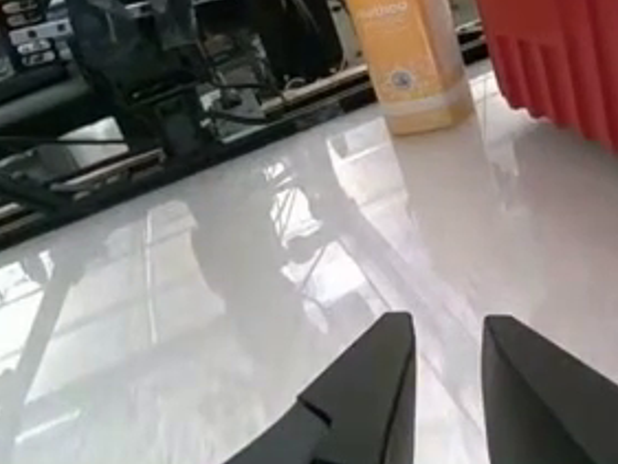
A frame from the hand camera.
Q1. Depth check: which is nearer the camera, pixel column 40, row 253 or pixel column 605, row 410?
A1. Pixel column 605, row 410 sits closer.

Q2. Depth check: which is nearer the camera, pixel column 528, row 185 or pixel column 190, row 86?
A2. Pixel column 528, row 185 sits closer.

Q3. Depth check: which is nearer the camera, pixel column 152, row 100 or pixel column 570, row 86?
A3. Pixel column 570, row 86 sits closer.

Q4. What's the distance to pixel column 93, row 392 from the camera position (cm)? No need to be exact.
A4. I'd say 46 centimetres.

Q5. What's the spatial distance between pixel column 40, row 253 and pixel column 93, row 392 (cm)? No need to be exact.
A5. Estimated: 29 centimetres.

Q6. Judging from the image, how far is pixel column 528, row 185 from pixel column 605, row 410 (cm)? No need to be exact.
A6. Just about 45 centimetres.

Q7. How far apart, point to point, are pixel column 190, row 86 and pixel column 570, row 86 (cm)? No need to be exact.
A7. They're about 41 centimetres apart.

